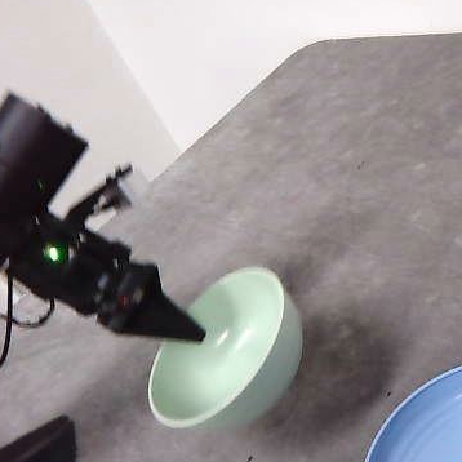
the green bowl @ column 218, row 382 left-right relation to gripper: Left
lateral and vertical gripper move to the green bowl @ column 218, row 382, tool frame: 5.8 cm to the left and 17.3 cm down
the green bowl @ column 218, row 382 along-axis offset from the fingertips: 32.2 cm
